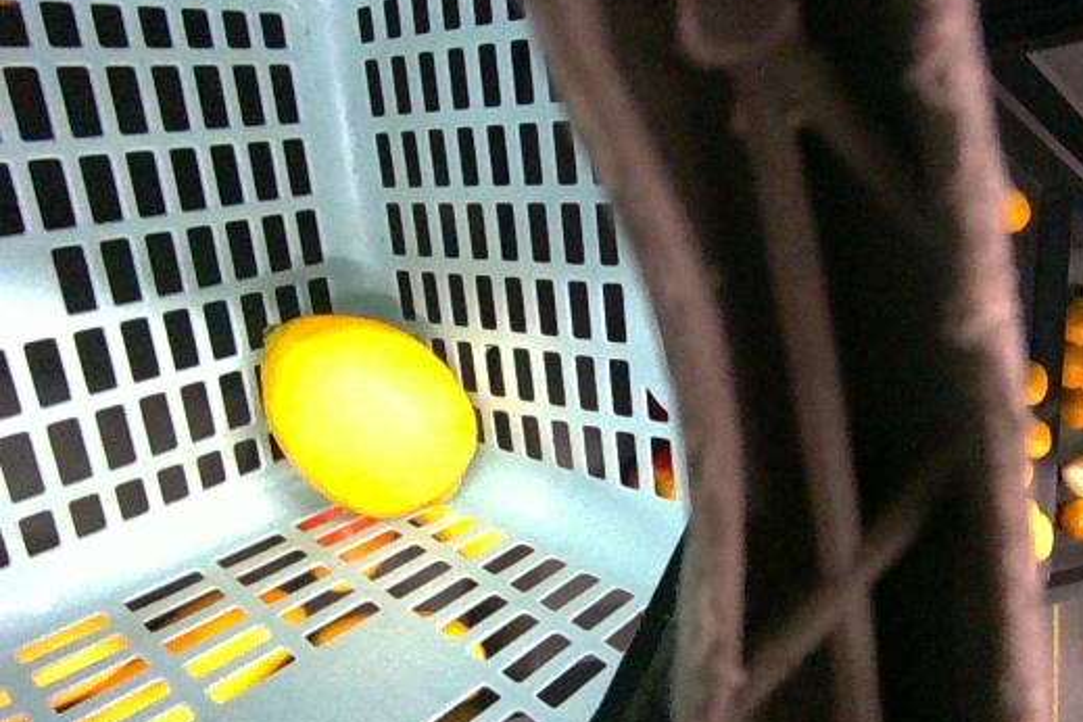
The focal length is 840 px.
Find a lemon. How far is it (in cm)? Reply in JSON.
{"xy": [370, 416], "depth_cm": 29.0}
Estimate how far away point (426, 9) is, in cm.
28.5
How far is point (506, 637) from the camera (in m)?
0.258
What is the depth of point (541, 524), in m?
0.308
